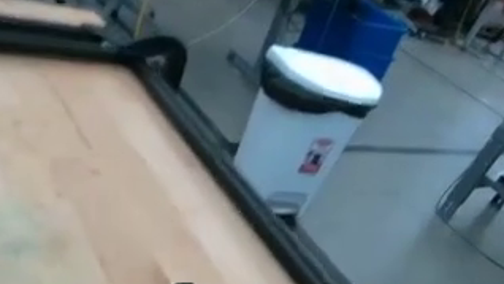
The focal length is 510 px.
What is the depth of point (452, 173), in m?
3.197
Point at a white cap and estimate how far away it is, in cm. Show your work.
Pixel: (325, 75)
Edge pixels: (268, 59), (381, 91)
Size in pixels = sqrt((381 - 268)^2 + (91 - 59)^2) = 117 px
Actual size ≈ 43.5 cm
Depth = focal length * actual size / size in pixels = 510 * 43.5 / 117 = 189.6 cm
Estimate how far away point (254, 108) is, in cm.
188.4
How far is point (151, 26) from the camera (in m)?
3.342
